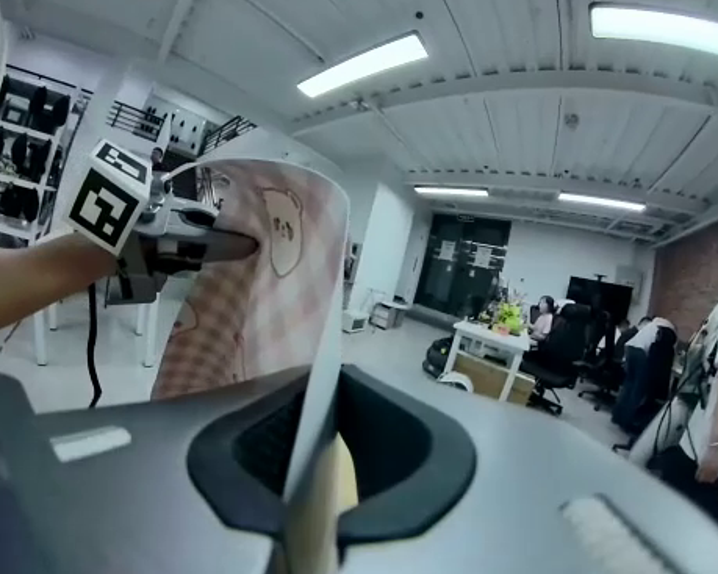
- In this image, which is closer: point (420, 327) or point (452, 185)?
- Looks like point (452, 185).
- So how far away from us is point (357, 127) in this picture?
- Estimated at 278 cm.
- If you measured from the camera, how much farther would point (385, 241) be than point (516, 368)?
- Point (385, 241) is 251 cm farther back.
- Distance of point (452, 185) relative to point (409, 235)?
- My estimate is 144 cm.
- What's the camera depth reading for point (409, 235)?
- Roughly 474 cm.
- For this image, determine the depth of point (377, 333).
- Point (377, 333) sits about 377 cm away.
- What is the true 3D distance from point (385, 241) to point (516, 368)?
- About 298 cm, straight-line.
